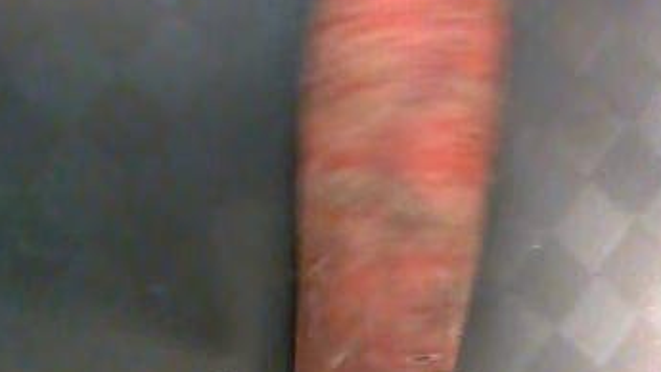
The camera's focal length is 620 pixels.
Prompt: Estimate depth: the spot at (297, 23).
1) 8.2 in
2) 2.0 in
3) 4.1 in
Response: 3

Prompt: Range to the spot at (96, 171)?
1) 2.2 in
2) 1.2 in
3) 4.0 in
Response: 3

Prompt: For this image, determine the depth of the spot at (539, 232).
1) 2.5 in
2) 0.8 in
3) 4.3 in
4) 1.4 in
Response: 3

